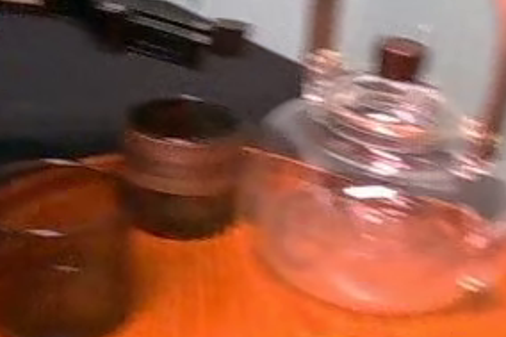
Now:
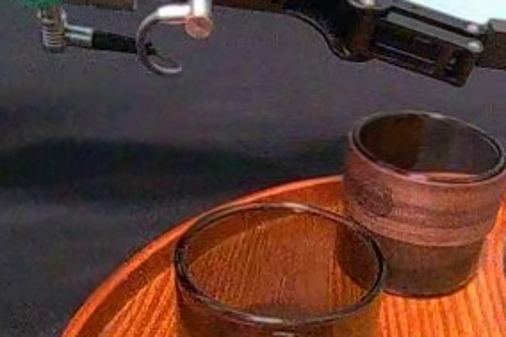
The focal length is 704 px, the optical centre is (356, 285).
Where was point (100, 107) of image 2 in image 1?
out of view
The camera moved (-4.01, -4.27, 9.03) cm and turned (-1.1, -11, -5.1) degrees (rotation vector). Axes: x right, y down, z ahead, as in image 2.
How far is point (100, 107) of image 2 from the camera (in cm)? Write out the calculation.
In image 1: out of view, so can't triangulate
Depth ≈ 45.3 cm
